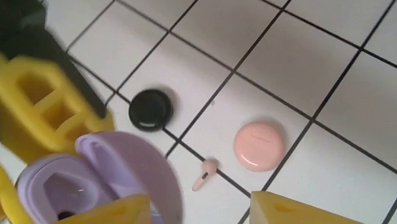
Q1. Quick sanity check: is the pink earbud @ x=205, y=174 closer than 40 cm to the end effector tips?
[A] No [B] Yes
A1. [B] Yes

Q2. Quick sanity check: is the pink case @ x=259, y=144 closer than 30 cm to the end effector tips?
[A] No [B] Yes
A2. [B] Yes

